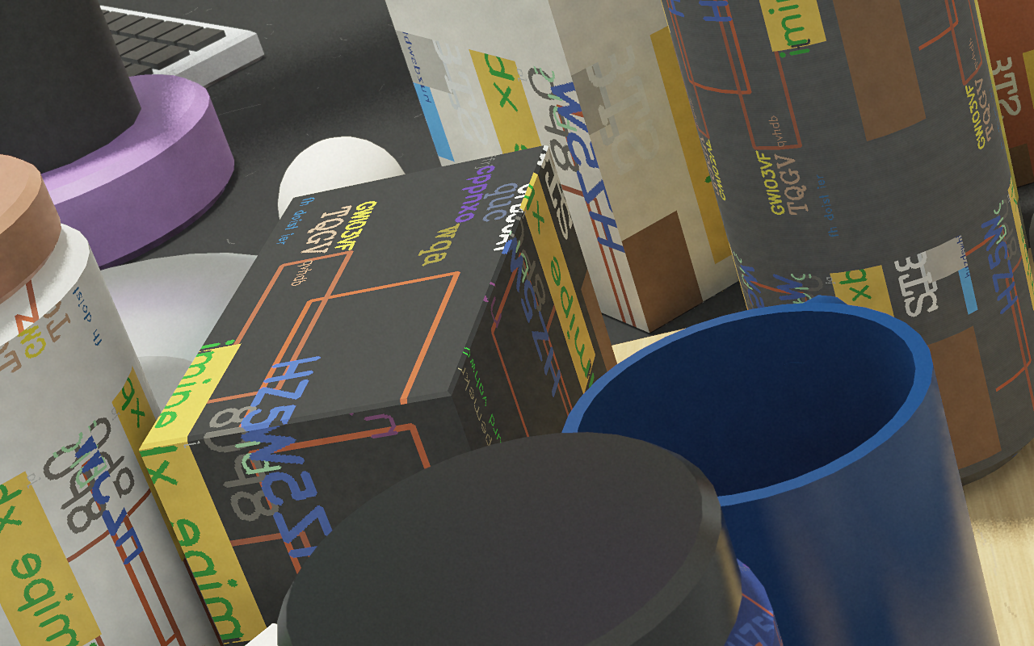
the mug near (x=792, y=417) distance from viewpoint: 402 millimeters
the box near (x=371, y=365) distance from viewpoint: 437 millimeters
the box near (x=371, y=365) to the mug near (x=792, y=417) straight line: 91 millimeters
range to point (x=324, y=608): 276 millimeters
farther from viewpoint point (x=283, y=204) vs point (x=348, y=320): Point (x=283, y=204)
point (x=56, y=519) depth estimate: 426 millimeters
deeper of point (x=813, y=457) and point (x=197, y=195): Point (x=197, y=195)
